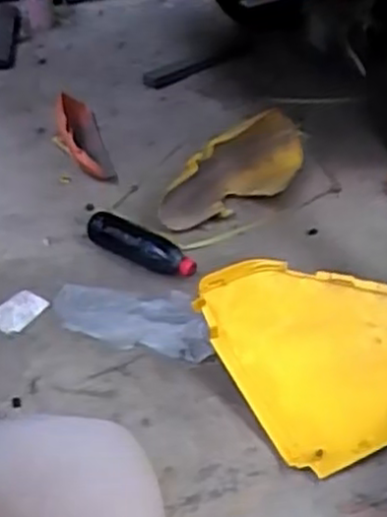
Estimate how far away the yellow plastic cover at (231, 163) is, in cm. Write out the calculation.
Opposite edges: (158, 215), (301, 135)
True size ~ 32.0 cm
Size in the image = sqrt((301 - 158)**2 + (215 - 135)**2) = 164 px
Focal length ~ 730 px
Depth = focal length * true size / size in the image = 730 * 32.0 / 164 = 142.4 cm
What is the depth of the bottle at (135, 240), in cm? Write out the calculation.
Opposite edges: (88, 220), (196, 271)
True size ~ 21.2 cm
Size in the image = sqrt((196 - 88)**2 + (271 - 220)**2) = 119 px
Depth = focal length * true size / size in the image = 730 * 21.2 / 119 = 130.1 cm
